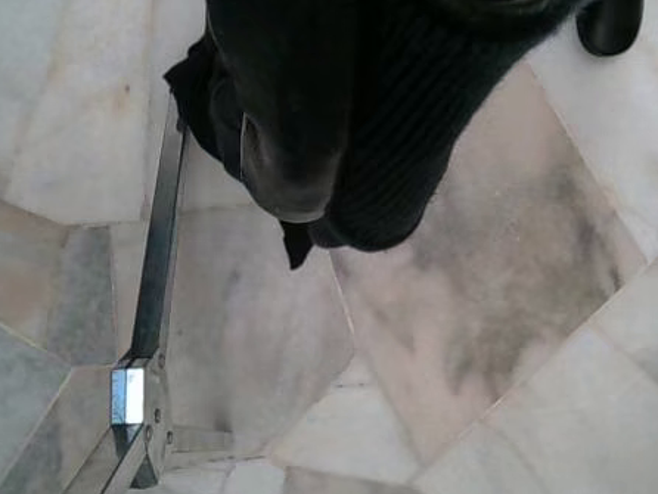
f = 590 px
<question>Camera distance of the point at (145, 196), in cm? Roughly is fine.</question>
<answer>Somewhere near 63 centimeters.</answer>
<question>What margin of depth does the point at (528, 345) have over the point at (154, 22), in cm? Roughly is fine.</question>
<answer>Estimated 9 centimeters.</answer>
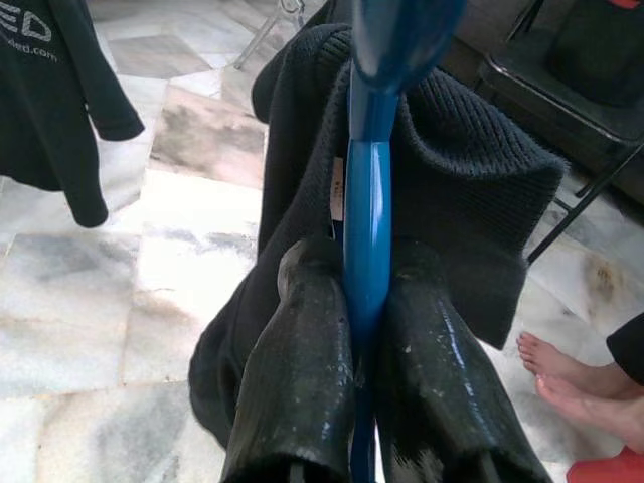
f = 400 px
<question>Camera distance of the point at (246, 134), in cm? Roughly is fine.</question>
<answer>Somewhere near 117 centimeters.</answer>
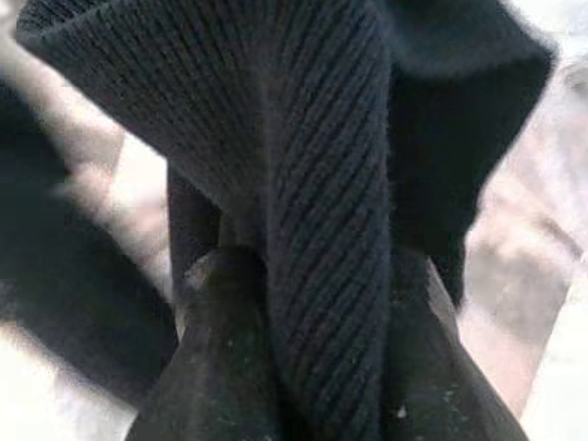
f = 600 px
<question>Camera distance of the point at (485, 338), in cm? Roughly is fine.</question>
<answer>Somewhere near 74 centimeters.</answer>
